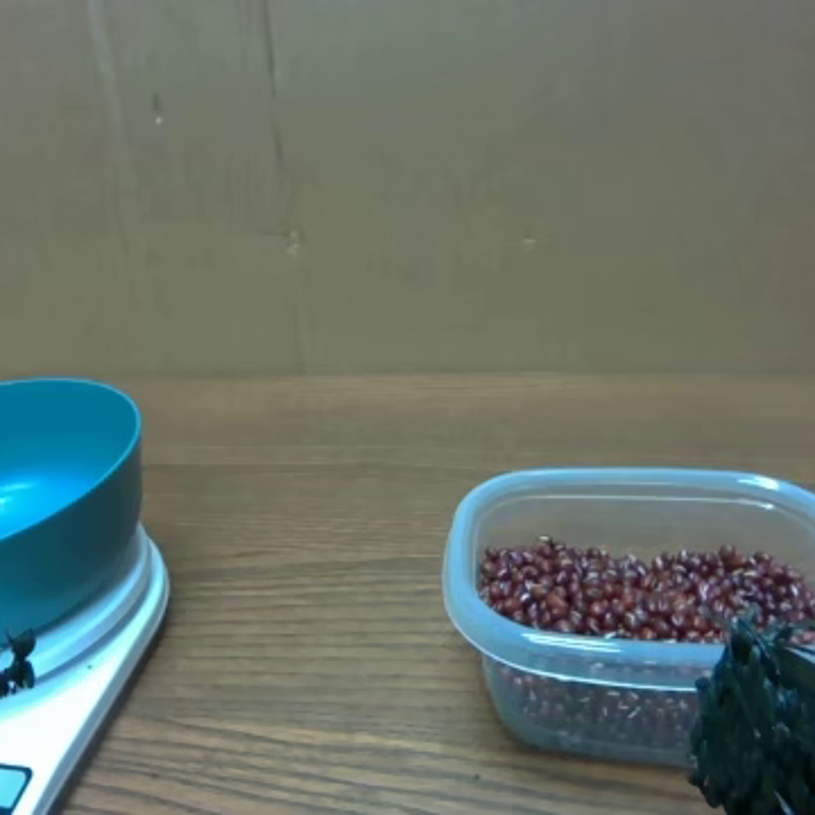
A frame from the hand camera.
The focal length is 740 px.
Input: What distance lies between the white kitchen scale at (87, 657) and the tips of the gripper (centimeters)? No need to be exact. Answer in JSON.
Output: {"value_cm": 27}
